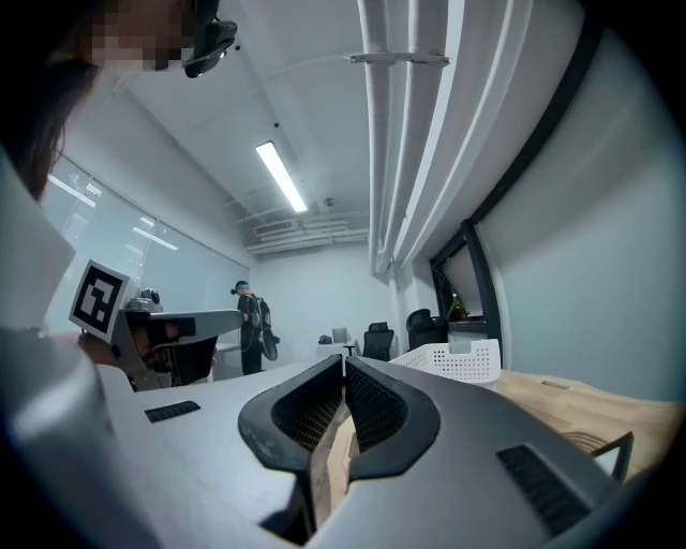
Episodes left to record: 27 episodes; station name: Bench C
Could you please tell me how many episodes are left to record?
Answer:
27 episodes
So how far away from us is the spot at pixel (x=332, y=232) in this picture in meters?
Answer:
3.1 metres
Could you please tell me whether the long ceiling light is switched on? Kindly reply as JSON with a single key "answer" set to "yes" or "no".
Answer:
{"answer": "yes"}
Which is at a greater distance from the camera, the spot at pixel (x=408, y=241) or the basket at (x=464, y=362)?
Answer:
the spot at pixel (x=408, y=241)
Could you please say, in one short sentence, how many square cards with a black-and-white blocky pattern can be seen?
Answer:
There is one square card with a black-and-white blocky pattern.
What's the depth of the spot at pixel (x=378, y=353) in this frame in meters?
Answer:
2.3 metres
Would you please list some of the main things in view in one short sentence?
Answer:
In view are a white basket, office chairs, a wooden surface, overhead pipes and a person wearing a backpack.
